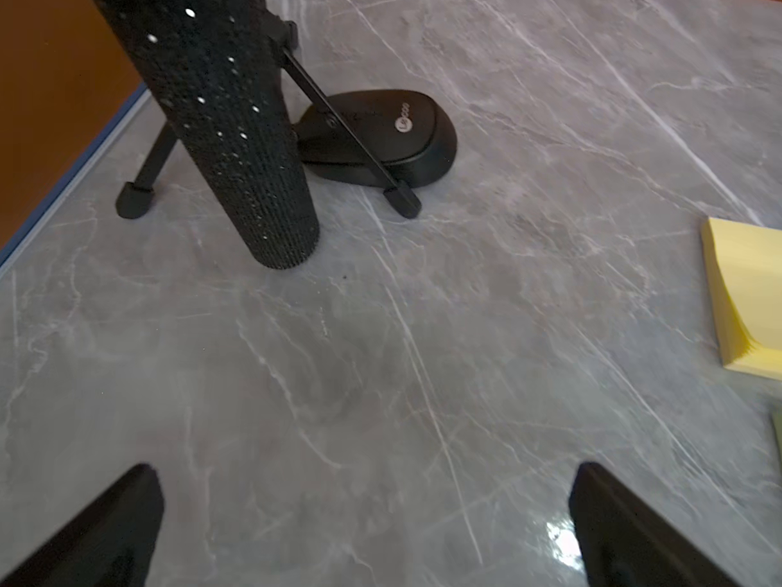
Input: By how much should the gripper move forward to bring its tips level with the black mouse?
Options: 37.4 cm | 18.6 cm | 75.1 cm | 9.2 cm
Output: 18.6 cm
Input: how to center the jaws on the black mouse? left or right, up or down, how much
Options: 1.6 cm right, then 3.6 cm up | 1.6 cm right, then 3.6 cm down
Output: 1.6 cm right, then 3.6 cm up
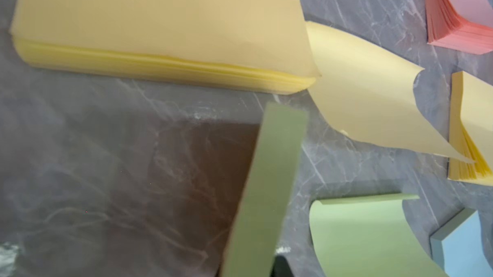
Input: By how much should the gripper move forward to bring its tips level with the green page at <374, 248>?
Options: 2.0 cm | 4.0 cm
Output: 4.0 cm
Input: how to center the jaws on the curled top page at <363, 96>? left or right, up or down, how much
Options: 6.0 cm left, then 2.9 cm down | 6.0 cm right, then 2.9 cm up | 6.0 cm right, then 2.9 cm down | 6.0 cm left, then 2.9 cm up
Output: 6.0 cm right, then 2.9 cm up
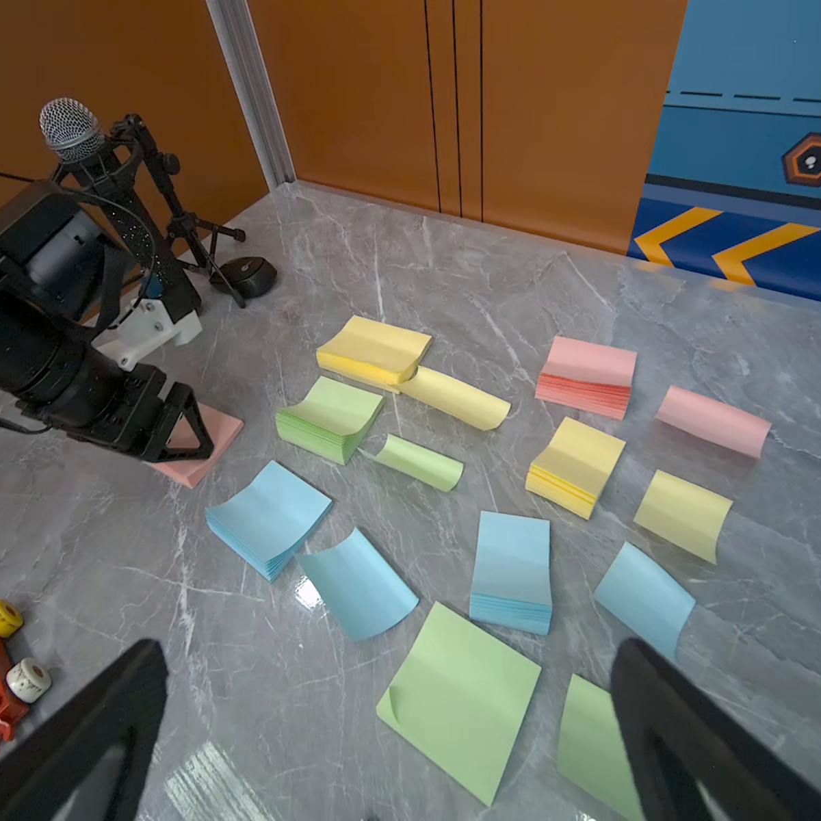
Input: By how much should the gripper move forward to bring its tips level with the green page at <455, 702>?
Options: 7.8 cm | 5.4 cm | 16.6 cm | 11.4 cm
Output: 11.4 cm
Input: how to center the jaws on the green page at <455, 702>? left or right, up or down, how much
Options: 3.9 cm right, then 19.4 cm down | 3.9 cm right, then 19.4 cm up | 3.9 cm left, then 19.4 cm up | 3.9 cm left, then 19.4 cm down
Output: 3.9 cm right, then 19.4 cm down
